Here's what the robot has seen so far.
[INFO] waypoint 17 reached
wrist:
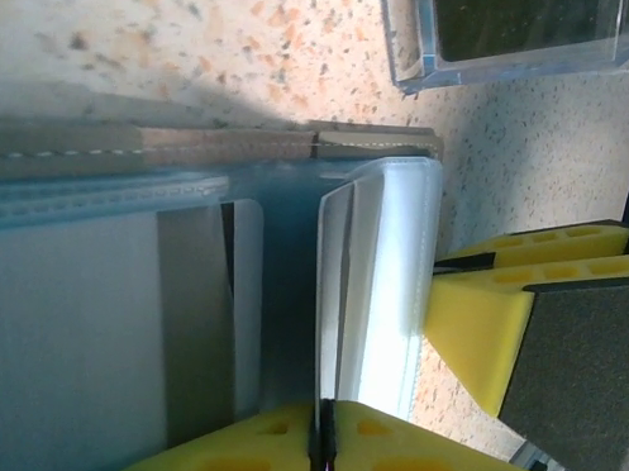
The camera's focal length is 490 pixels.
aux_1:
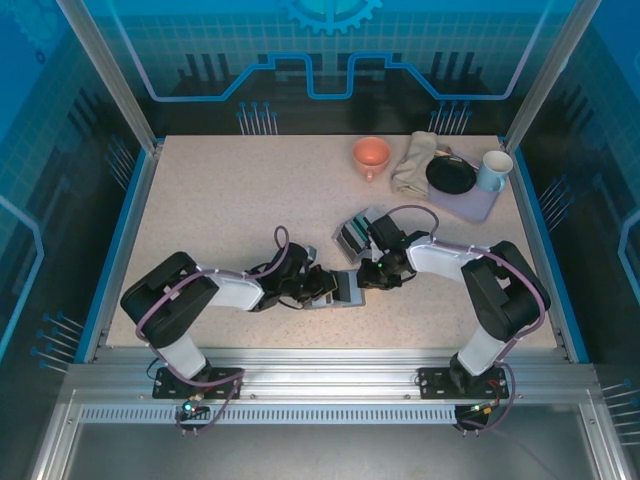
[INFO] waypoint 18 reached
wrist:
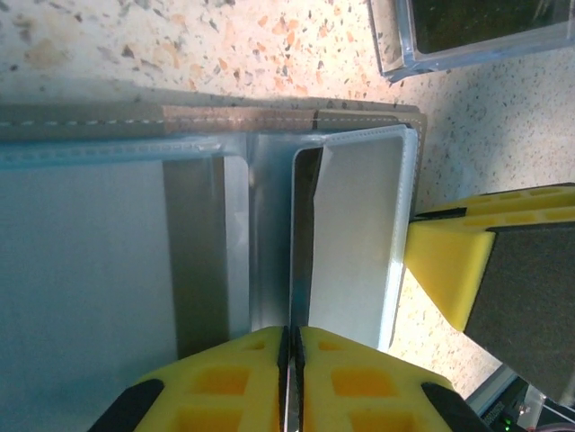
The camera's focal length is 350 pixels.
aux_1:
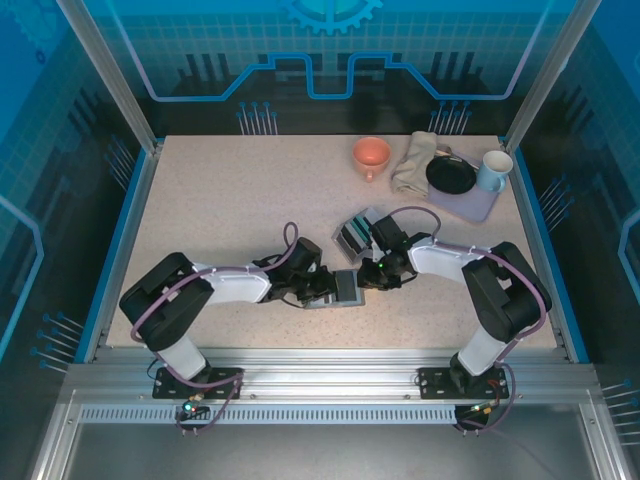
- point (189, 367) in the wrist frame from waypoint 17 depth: 9 centimetres
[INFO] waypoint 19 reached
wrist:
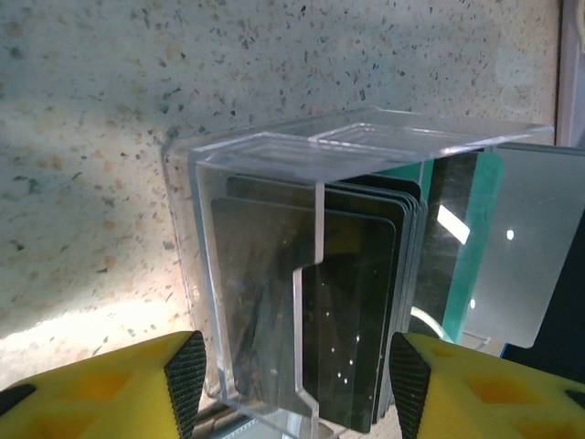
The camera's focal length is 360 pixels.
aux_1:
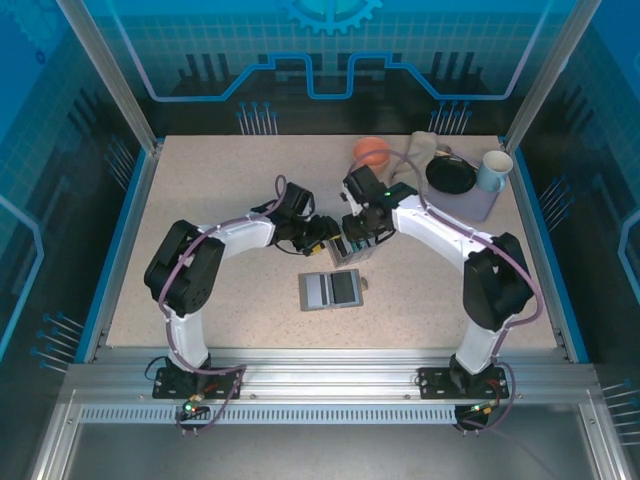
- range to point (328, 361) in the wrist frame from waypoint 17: 11 centimetres
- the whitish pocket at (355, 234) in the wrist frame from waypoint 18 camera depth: 11 centimetres
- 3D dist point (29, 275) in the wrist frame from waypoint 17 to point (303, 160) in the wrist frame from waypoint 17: 6 centimetres
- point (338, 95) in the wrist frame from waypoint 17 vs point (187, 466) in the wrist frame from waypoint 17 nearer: point (187, 466) in the wrist frame from waypoint 17
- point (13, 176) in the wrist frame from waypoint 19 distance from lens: 8 centimetres
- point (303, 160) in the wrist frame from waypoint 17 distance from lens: 10 centimetres
